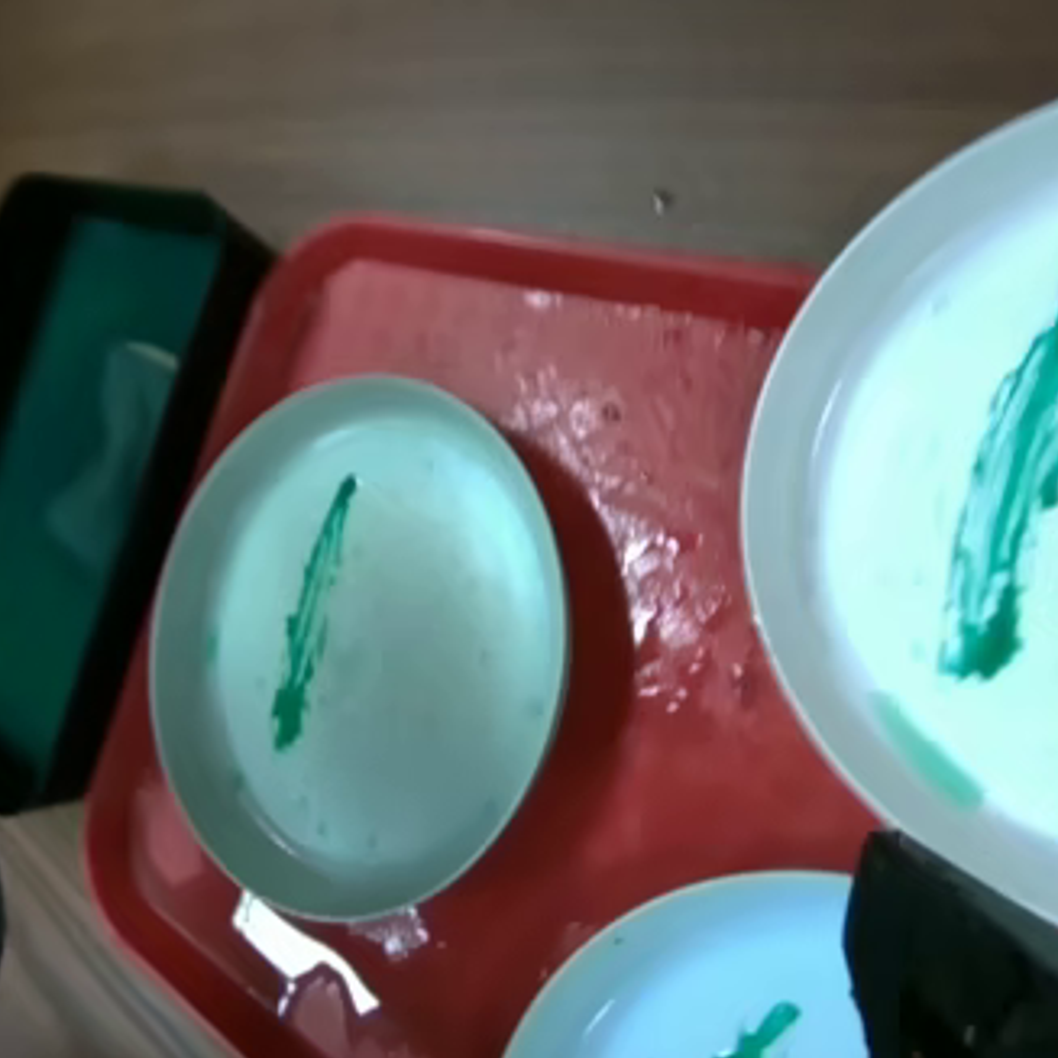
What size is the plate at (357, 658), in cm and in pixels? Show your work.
Actual size ≈ 18.2 cm
Edge pixels: (357, 380), (357, 917)
Size in the image = 917 − 380 = 537 px
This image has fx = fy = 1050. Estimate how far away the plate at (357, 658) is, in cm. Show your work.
Depth = focal length × actual size / size in the image = 1050 × 18.2 / 537 = 35.6 cm
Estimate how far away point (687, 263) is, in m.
0.31
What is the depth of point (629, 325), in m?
0.33
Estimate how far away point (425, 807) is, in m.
0.34
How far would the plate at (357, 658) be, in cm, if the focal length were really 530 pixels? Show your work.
Depth = focal length × actual size / size in the image = 530 × 18.2 / 537 = 18.0 cm
